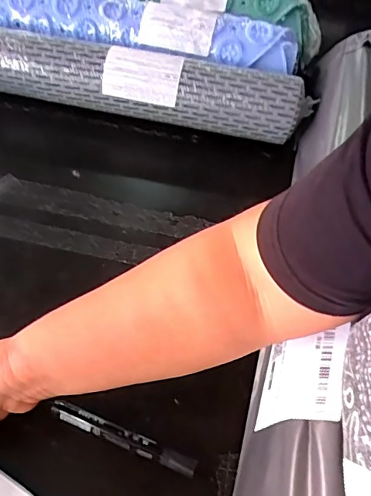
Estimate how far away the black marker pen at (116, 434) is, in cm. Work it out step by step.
Edges: (51, 405), (196, 470)
True size parallel to the image plane ≈ 14.5 cm
Apparent size = sqrt((196 - 51)^2 + (470 - 405)^2) = 159 px
Focal length ≈ 460 px
Depth = focal length * true size / apparent size = 460 * 14.5 / 159 = 41.9 cm
